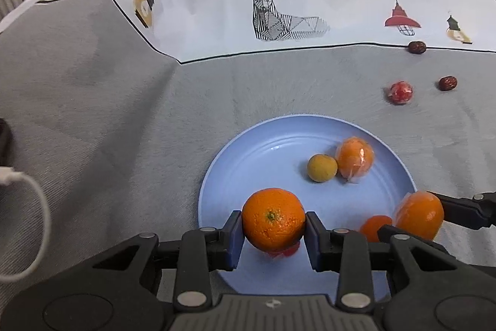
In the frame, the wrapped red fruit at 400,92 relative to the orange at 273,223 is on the right.
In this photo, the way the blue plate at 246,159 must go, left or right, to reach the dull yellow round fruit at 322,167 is right.
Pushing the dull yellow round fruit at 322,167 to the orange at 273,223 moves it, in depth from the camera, closer
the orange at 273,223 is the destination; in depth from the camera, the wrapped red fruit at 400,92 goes closer
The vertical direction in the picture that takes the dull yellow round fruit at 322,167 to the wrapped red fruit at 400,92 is up.
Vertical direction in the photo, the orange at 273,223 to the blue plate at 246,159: up.
